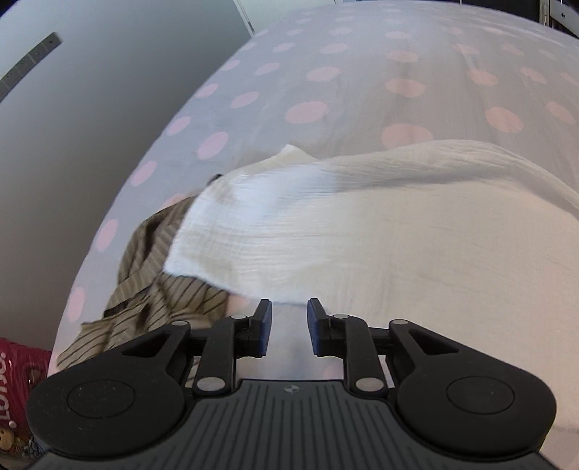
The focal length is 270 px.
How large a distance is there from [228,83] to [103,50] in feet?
2.58

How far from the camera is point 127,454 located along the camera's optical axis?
1.36 inches

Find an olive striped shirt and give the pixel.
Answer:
(152, 286)

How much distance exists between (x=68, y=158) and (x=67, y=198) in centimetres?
14.7

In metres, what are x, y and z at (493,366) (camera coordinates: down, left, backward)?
(0.035, -0.059, -0.058)

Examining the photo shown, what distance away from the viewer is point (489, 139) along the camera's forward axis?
27.0 cm

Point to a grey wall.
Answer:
[91,109]

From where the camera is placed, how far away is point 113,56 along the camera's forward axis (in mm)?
689

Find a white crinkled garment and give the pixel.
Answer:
(362, 231)

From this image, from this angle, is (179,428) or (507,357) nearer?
(179,428)

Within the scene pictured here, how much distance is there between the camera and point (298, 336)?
8.53 inches

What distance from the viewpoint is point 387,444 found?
0.137 feet

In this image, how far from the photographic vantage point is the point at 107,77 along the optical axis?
2.321 ft

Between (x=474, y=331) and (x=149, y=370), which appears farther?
(x=474, y=331)

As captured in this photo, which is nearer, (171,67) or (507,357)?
(507,357)

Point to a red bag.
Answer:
[18, 372]

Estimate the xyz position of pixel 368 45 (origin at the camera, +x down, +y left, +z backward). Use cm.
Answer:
(-39.9, -15.2, -41.5)

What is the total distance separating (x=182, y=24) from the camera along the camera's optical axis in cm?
85.3

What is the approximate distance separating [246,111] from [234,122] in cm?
2.9

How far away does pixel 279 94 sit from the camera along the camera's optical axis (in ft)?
1.24

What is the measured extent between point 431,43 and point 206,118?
486 mm
